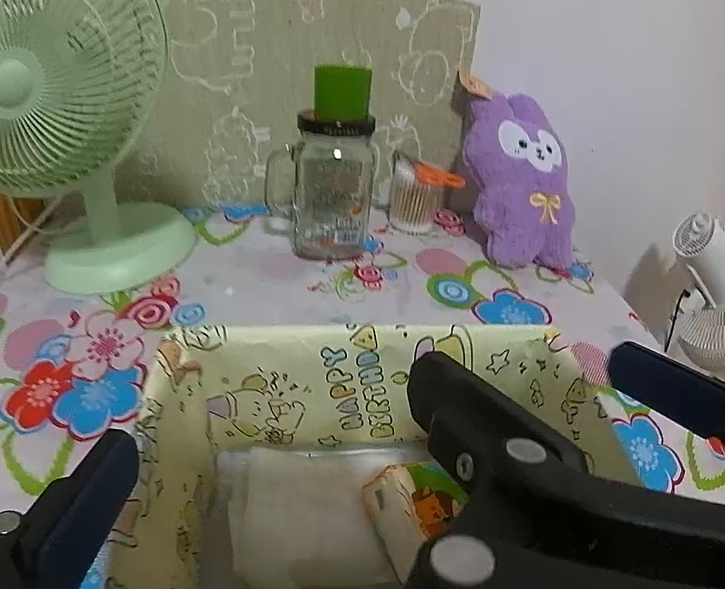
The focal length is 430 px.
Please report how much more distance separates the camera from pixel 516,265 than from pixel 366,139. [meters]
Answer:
Approx. 0.082 meters.
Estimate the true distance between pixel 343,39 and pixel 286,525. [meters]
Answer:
Approx. 0.471 meters.
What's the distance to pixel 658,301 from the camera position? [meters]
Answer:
Approx. 0.794 meters.
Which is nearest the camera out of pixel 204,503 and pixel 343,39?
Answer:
Pixel 204,503.
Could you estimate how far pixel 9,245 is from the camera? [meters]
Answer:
Approx. 0.417 meters.
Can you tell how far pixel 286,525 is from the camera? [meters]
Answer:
Approx. 0.166 meters.
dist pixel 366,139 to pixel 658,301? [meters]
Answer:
Approx. 0.808 meters.
